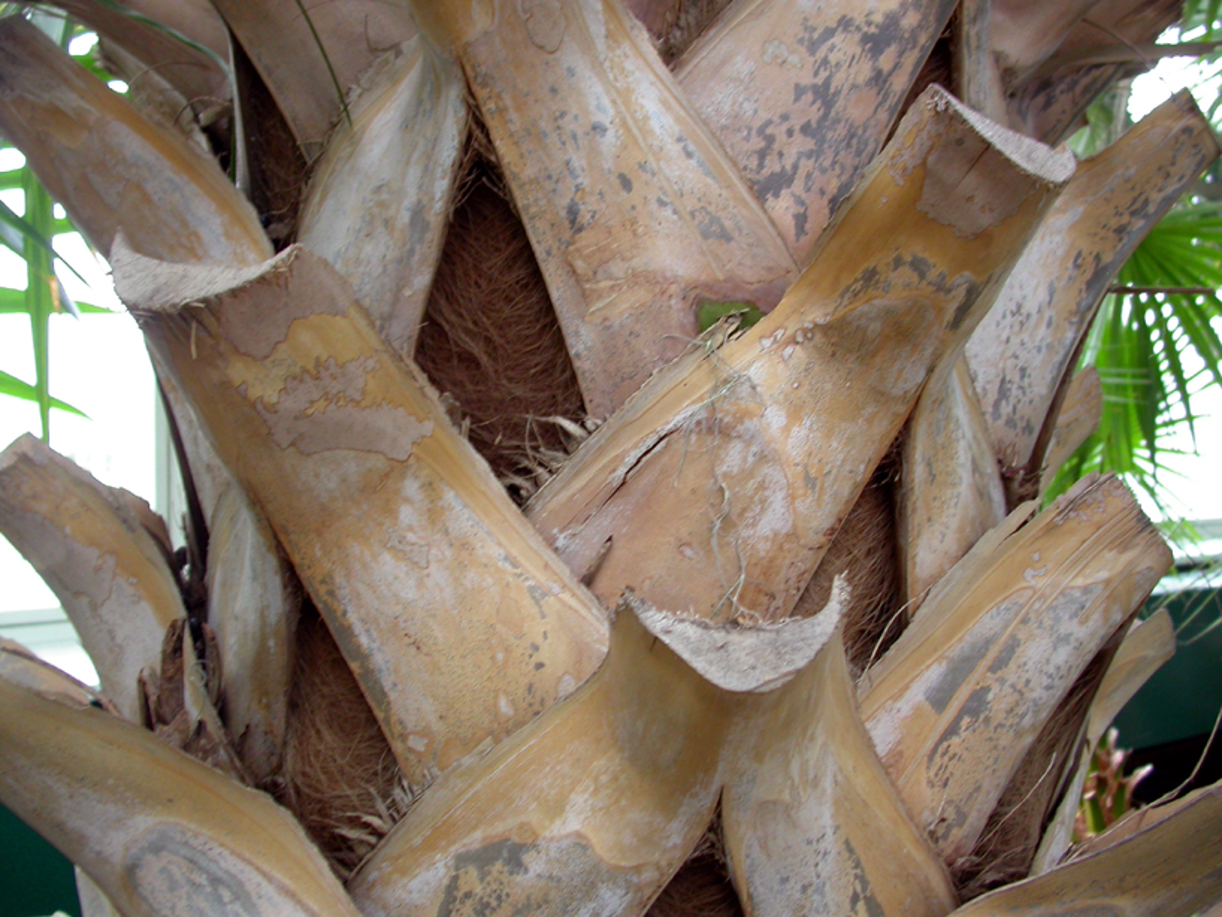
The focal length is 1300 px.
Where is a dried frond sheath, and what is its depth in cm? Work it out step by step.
Position in the image: (374, 502)
Edge pixels: (118, 251), (531, 717)
Size in pixels = √((531 - 118)² + (717 - 251)²) = 623 px
Real size ≈ 22.0 cm
Distance from the camera = focal length × real size / size in pixels = 1300 × 22.0 / 623 = 45.9 cm
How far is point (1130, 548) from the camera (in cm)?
52.3
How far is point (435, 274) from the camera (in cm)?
52.2
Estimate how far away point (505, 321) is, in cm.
52.7
